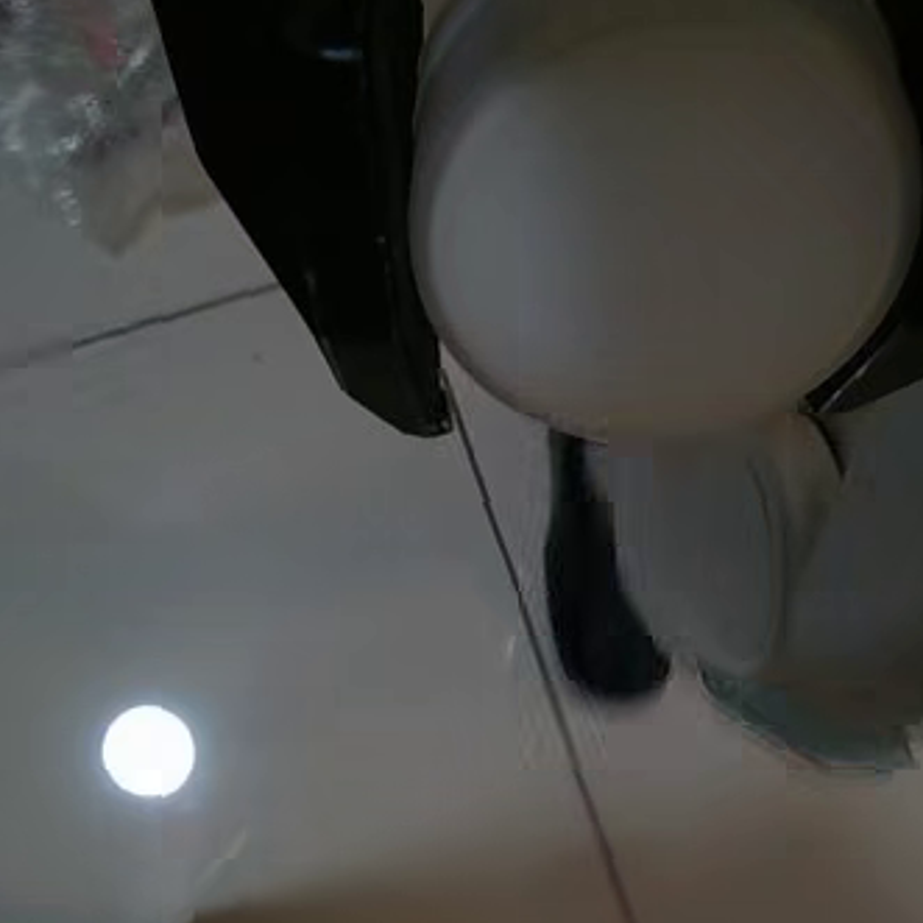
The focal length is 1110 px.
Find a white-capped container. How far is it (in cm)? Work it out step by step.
Position in the image: (665, 185)
Edge pixels: (416, 158), (918, 158)
Size in the image = 918 - 416 = 502 px
Actual size ≈ 3.3 cm
Depth = focal length * actual size / size in the image = 1110 * 3.3 / 502 = 7.3 cm
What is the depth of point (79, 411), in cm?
57.1
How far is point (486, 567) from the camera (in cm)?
60.7
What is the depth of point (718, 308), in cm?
7.8
